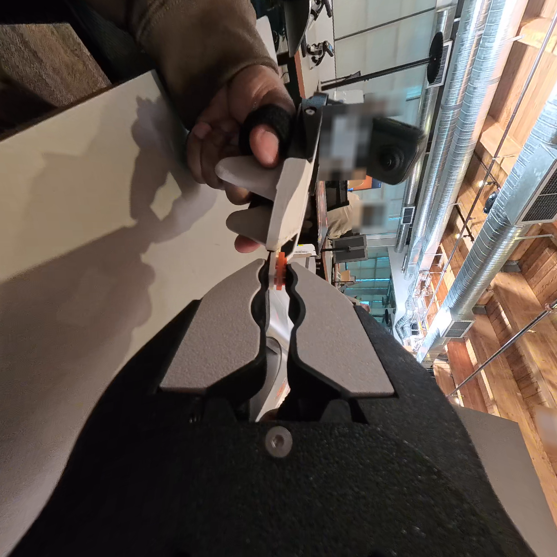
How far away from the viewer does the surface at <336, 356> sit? About 7.4 cm.
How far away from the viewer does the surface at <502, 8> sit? About 287.1 cm.
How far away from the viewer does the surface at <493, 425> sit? About 59.2 cm.
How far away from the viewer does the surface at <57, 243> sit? About 12.1 cm.
